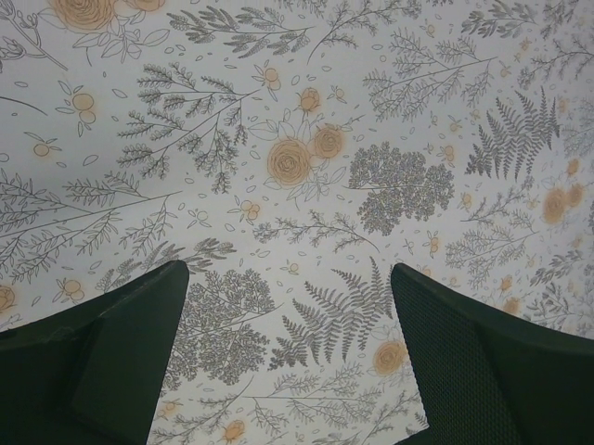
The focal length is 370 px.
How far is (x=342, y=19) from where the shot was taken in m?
0.306

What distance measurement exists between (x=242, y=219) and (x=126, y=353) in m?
0.209

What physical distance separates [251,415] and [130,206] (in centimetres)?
22.0

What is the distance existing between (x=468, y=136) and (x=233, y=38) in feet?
0.849

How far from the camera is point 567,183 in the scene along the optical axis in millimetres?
457

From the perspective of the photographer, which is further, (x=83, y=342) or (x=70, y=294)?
(x=70, y=294)

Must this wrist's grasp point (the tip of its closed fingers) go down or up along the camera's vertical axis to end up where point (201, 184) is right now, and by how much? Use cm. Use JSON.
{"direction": "up", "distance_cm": 5.1}

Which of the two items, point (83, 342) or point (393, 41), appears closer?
point (83, 342)

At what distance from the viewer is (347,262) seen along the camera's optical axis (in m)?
0.349

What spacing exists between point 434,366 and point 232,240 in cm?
21.9

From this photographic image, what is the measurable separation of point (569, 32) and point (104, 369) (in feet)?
1.815

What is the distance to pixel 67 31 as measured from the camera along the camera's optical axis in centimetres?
23.5

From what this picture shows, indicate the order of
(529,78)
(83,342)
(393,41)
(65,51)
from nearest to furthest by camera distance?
(83,342) < (65,51) < (393,41) < (529,78)

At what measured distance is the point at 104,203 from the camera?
0.261 meters

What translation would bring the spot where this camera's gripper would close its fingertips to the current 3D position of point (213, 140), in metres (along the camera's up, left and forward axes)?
(0.084, 0.058, 0.133)

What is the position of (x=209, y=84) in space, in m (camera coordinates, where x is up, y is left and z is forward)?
(0.107, 0.061, 0.275)

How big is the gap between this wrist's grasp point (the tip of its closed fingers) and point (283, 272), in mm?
177

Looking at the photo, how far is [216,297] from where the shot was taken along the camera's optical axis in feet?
1.000

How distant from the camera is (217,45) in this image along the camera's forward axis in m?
0.272

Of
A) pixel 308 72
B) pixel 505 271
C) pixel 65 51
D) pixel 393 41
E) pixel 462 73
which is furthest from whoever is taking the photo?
pixel 505 271

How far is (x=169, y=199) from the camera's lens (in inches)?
10.93

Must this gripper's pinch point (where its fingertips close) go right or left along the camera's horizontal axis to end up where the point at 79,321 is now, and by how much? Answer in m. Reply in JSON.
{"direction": "left", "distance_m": 0.048}

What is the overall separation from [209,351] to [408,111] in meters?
0.286

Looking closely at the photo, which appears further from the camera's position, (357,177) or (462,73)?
(462,73)

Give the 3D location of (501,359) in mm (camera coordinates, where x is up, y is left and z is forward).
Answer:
(-27, -42, 72)

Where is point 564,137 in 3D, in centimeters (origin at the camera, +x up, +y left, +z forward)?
(10.8, -33.7, 44.1)

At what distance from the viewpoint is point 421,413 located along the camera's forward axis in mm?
426
